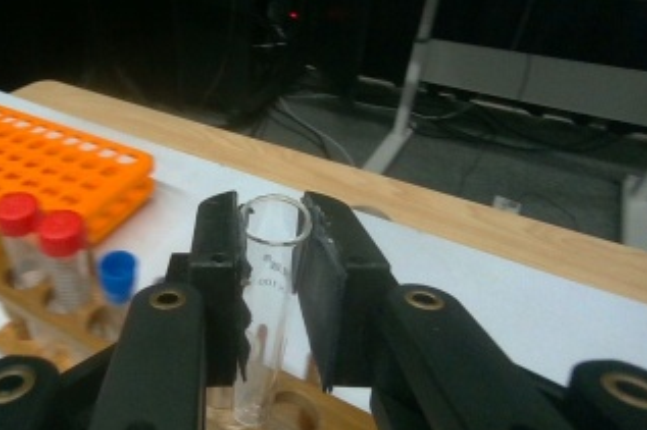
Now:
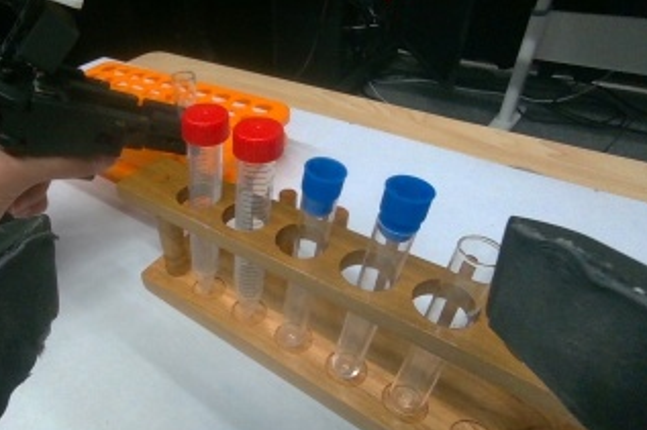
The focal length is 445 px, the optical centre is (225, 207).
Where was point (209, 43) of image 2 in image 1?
[119, 58]
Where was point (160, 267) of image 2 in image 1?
[7, 333]
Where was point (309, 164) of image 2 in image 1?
[104, 259]
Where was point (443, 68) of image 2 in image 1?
[344, 85]
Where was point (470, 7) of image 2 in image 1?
[363, 32]
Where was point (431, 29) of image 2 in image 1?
[333, 49]
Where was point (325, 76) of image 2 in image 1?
[235, 92]
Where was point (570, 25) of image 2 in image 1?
[446, 52]
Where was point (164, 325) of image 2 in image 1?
hidden
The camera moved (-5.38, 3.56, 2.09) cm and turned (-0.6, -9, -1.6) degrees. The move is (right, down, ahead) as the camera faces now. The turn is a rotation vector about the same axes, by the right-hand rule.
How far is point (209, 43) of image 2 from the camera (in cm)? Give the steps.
Same point in image 1: (119, 58)
Lens distortion: small
With the camera's turn undone = (119, 58) rotated by (0.6, 9, 1.6) degrees = (195, 55)
Parallax in x = 195 - 209 = -14 px
Pixels from centre = 195 - 225 = -30 px
Depth = (focal length × move right - pixels from centre × move ahead) / parallax = (445 × (-5.38) - (-30) × 2.09) / (-14) = (-2394.1 - (-62.7)) / (-14) = -2331.4 / (-14) = 166.5 cm
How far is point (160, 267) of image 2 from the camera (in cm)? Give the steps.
Same point in image 1: (7, 333)
Lens distortion: small
With the camera's turn undone = (7, 333) rotated by (0.6, 9, 1.6) degrees = (85, 316)
Parallax in x = 85 - 160 = -75 px
Pixels from centre = 85 - 225 = -140 px
Depth = (focal length × move right - pixels from centre × move ahead) / parallax = (445 × (-5.38) - (-140) × 2.09) / (-75) = (-2394.1 - (-292.6)) / (-75) = -2101.5 / (-75) = 28.0 cm
